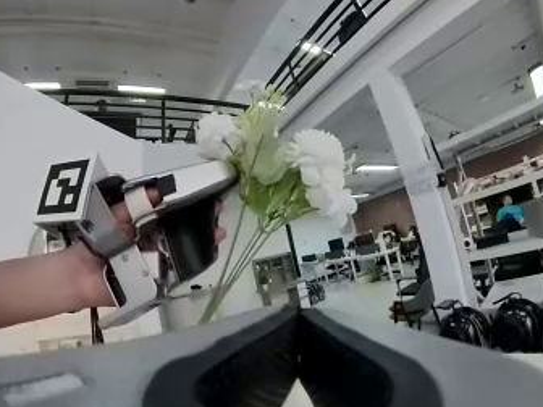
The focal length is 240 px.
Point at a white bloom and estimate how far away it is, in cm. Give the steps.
Location: (217, 130)
Edge pixels: (218, 113), (218, 159)
Apparent size = 159 - 113 = 46 px
Physical size: about 4.9 cm
Depth = focal length * physical size / apparent size = 240 * 4.9 / 46 = 25.6 cm
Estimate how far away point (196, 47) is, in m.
5.37
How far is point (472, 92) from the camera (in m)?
2.92
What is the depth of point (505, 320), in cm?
110.3
